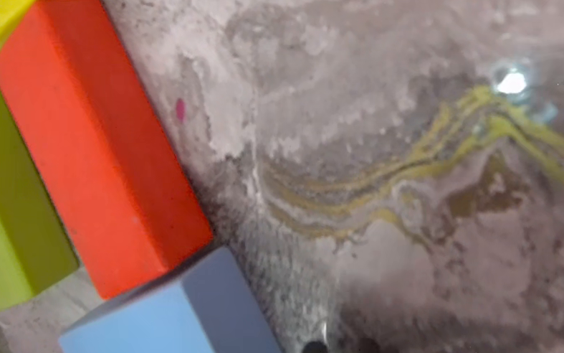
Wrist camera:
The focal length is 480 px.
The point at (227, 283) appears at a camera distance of 11.2cm.
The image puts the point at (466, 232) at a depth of 8.0cm.
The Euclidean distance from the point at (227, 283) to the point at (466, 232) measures 5.4cm.
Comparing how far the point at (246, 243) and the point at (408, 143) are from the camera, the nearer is the point at (408, 143).
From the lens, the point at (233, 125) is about 10.2cm away.
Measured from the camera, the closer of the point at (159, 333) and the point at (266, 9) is the point at (266, 9).
